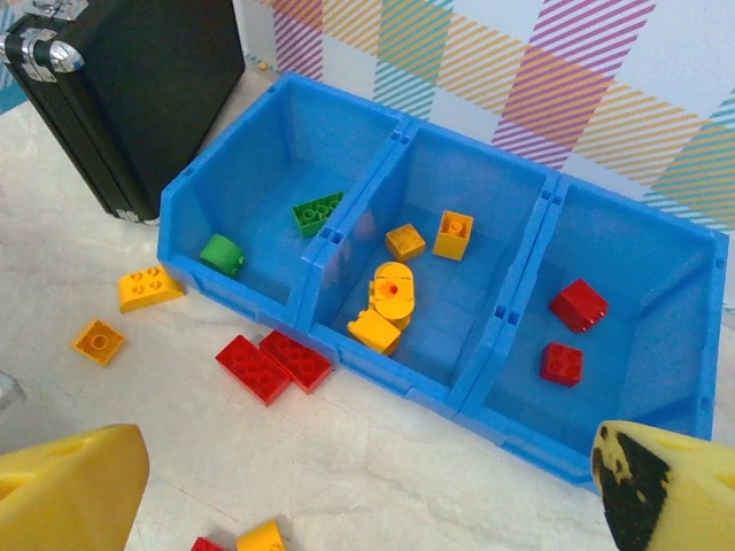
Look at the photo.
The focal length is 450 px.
Query: Could a parallel gripper set to 0.08 m close around the small yellow lego at (404, 241)?
Result: yep
Query: Between the yellow-orange lego at (98, 341) and the small yellow lego at (404, 241), how far is it?
Result: 0.316 m
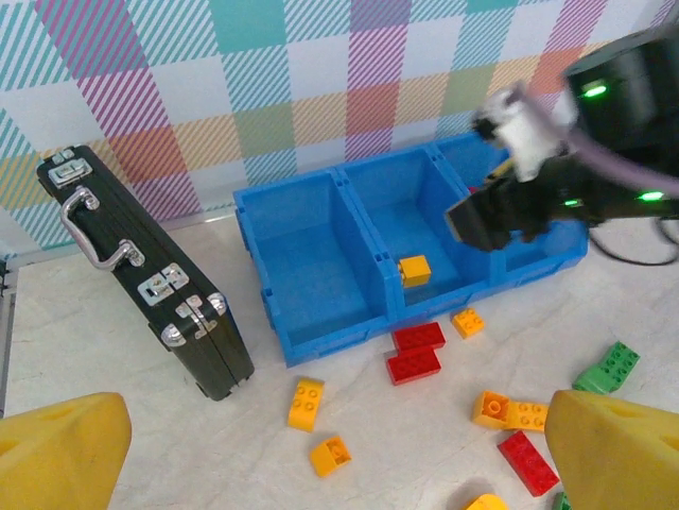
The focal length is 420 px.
Query: Could a parallel gripper set to 0.1 m close around the black latched case?
Result: yep
